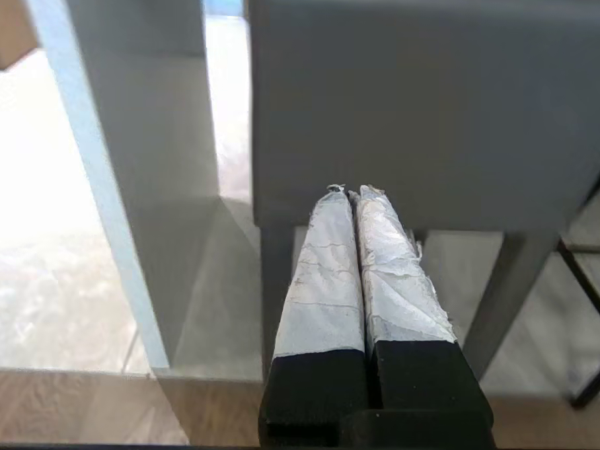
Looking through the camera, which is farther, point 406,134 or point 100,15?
point 100,15

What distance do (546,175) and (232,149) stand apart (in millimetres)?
1195

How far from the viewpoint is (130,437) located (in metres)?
0.81

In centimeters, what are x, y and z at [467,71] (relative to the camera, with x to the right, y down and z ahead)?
(14.6, -13.4, 37.0)

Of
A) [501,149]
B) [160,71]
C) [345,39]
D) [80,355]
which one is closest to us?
[345,39]

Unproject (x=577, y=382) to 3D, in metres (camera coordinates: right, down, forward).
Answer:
(0.609, 0.346, 0.919)

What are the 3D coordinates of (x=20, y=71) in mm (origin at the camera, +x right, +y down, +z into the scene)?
(-1215, -667, 1899)

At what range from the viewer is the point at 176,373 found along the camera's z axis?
2.941ft

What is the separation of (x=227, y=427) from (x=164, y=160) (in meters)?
0.52

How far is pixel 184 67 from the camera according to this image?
0.86m

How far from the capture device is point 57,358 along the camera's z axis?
90.8 centimetres

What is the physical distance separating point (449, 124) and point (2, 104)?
73.00 inches

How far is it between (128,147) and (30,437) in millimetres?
593

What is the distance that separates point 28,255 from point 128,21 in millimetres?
793

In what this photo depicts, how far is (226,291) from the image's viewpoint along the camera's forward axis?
3.477 feet

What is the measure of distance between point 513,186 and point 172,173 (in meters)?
0.60

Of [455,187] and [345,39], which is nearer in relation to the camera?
[345,39]

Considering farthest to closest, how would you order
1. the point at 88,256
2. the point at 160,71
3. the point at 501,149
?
the point at 88,256, the point at 160,71, the point at 501,149

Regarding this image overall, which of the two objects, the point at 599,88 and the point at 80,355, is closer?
the point at 599,88

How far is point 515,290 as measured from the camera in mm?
578

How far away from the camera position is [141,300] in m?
0.75

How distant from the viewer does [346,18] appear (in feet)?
1.12

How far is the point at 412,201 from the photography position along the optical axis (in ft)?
1.53
